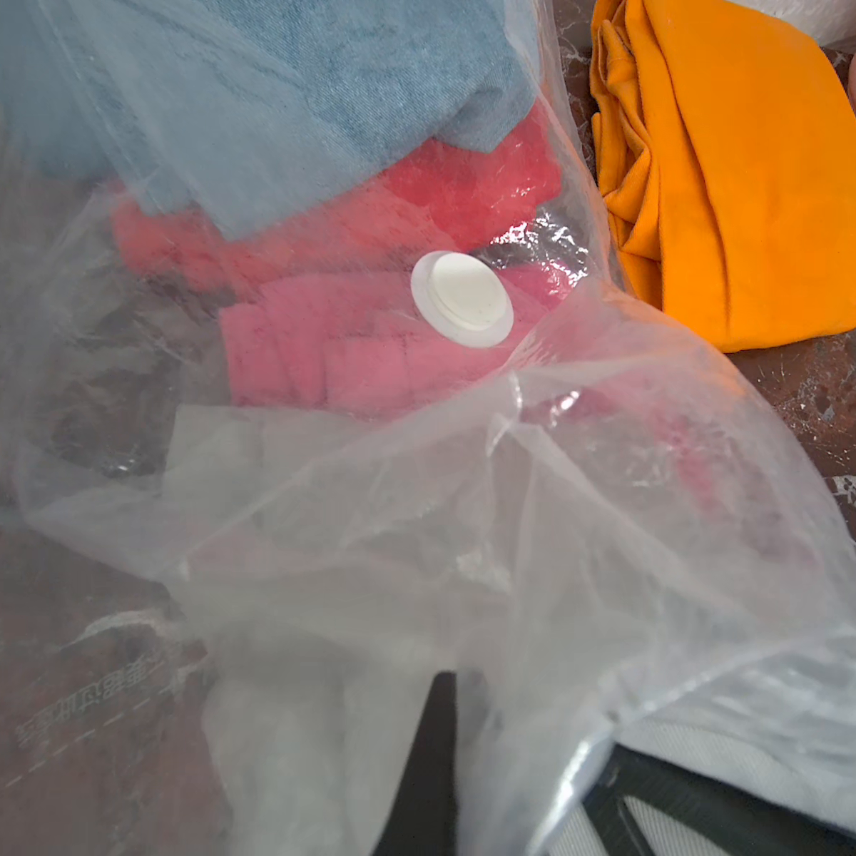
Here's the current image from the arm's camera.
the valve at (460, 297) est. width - 5.5 centimetres
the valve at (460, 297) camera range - 22.9 centimetres
